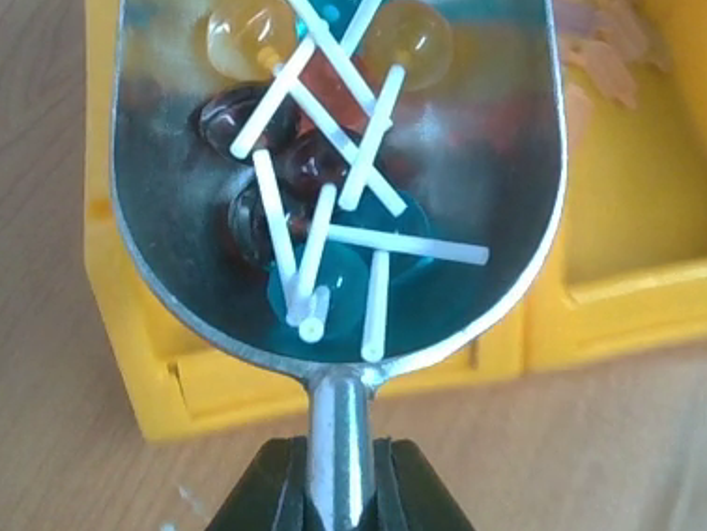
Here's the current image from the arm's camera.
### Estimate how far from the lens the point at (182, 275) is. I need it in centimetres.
11.7 centimetres

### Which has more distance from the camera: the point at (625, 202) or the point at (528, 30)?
the point at (625, 202)

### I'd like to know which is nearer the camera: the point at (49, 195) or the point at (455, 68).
the point at (455, 68)

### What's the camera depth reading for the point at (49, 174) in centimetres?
28.6 centimetres

